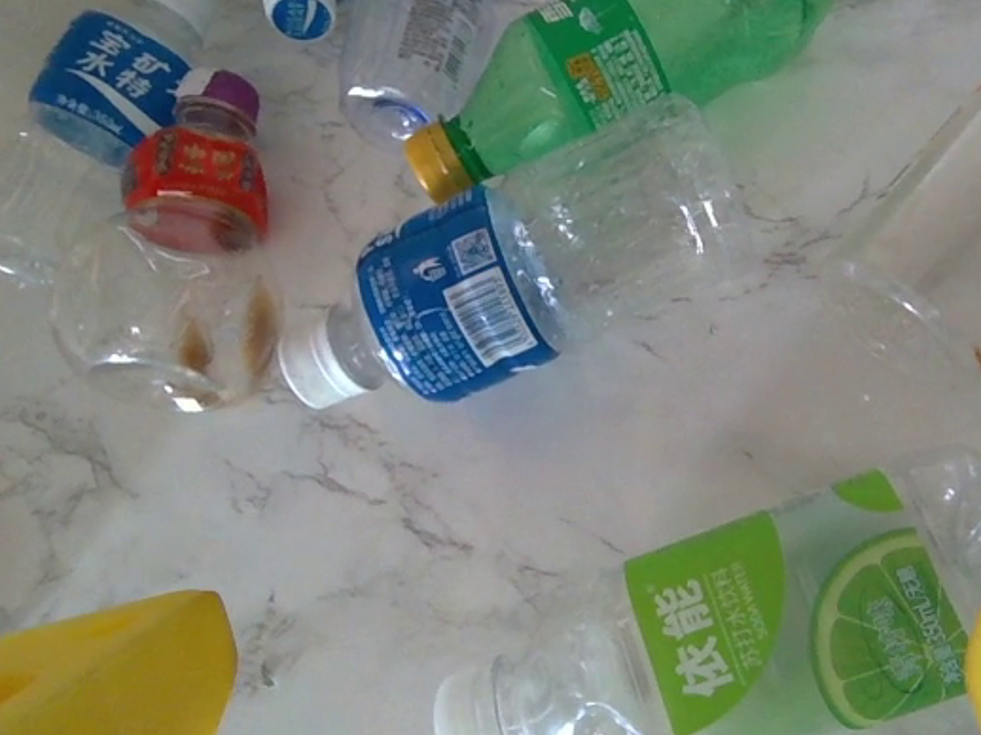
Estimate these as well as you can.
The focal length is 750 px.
left or right the lime-label bottle at pixel x=809, y=620 - Right.
left or right the blue-labelled bottle at pixel x=101, y=93 - Left.
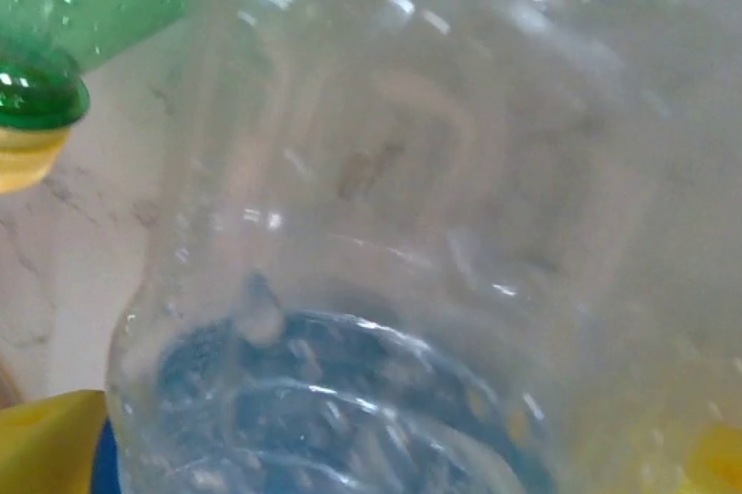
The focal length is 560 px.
left or right the bottle at pixel x=2, y=39 - Left.
